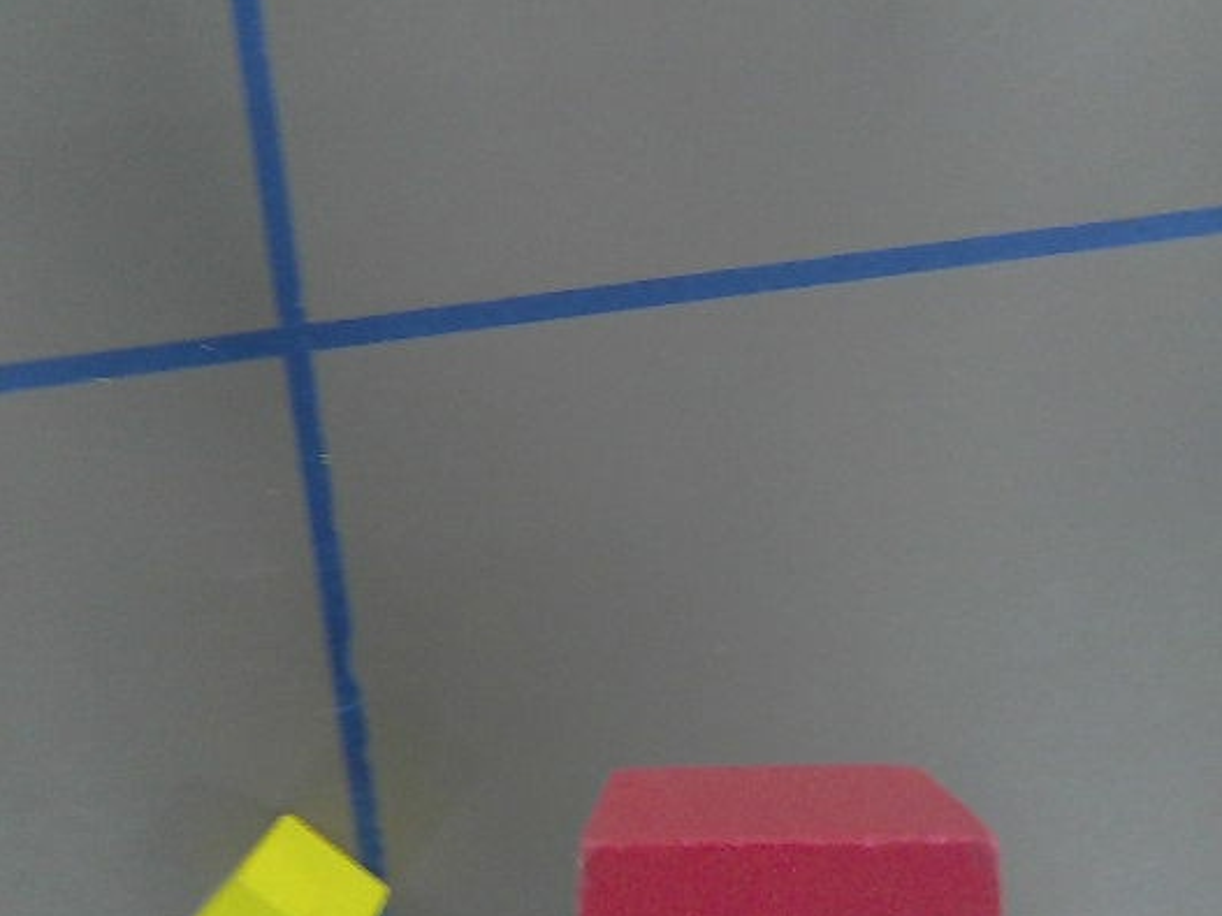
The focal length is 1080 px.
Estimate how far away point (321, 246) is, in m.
0.380
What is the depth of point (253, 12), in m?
0.368
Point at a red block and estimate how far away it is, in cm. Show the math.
Position in the image: (761, 900)
Edges: (580, 902), (998, 902)
Size in pixels = 998 − 580 = 418 px
Actual size ≈ 4.8 cm
Distance from the camera = focal length × actual size / size in pixels = 1080 × 4.8 / 418 = 12.4 cm
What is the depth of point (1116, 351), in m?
0.406
